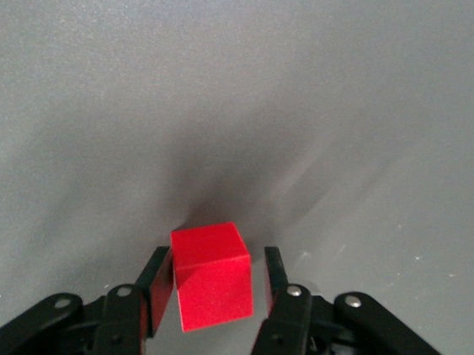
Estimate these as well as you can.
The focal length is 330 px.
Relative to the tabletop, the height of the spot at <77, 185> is 0.0 cm.
